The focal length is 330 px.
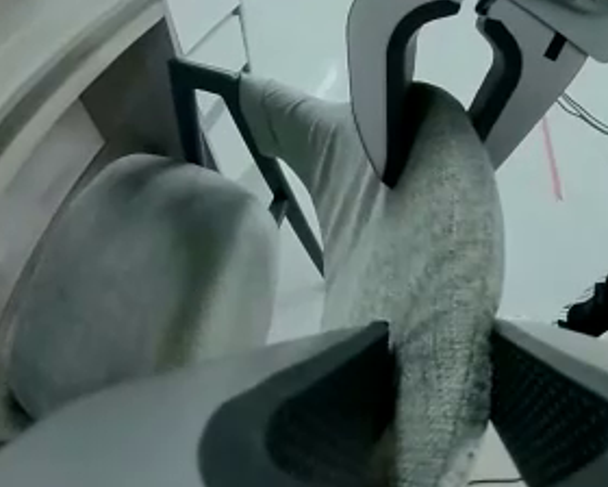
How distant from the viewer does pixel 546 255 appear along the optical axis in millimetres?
885

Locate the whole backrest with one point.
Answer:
[441,255]

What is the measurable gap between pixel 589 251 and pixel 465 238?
118.7 centimetres

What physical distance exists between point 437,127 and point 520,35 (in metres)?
0.05

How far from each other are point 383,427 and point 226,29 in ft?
2.40

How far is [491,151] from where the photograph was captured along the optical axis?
124 millimetres

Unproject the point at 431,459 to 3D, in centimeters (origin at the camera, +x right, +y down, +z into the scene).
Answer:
(3.2, 6.6, 8.8)

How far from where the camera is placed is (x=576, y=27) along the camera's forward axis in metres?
0.07

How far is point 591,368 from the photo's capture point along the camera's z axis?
58 millimetres

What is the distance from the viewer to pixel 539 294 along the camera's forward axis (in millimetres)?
848

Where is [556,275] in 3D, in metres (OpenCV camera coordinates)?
(0.787, 0.146, 0.855)

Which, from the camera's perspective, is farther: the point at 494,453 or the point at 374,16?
the point at 494,453

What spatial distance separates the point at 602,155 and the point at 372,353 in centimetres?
158.7

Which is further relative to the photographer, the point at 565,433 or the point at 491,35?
the point at 491,35

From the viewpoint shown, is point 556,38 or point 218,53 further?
point 218,53

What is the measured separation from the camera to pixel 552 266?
86.8 centimetres

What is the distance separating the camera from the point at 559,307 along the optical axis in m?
0.82

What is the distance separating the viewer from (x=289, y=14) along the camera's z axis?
156.9cm
